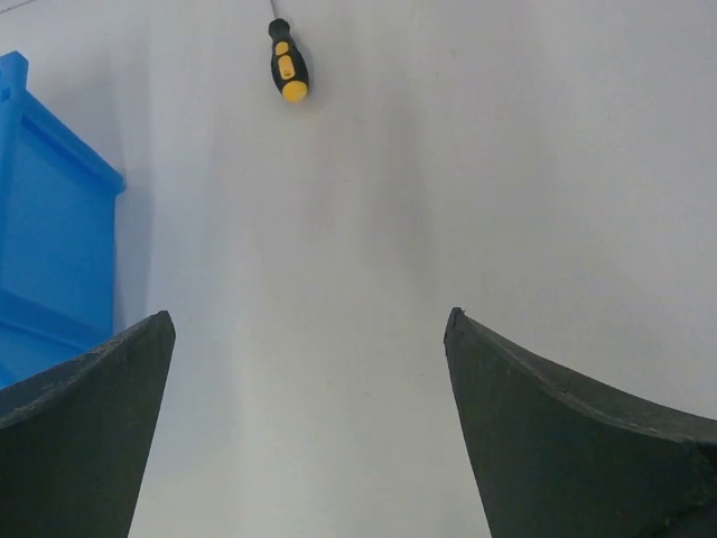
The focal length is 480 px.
Q: How far in the gripper's pointing direction does the screwdriver near (288, 68) lie beyond the fingertips?
1: 9 in
2: 6 in
3: 3 in
A: 1: 9 in
Q: Is the screwdriver near (288, 68) sitting left or right of the fingertips?
1: right
2: left
A: 2: left
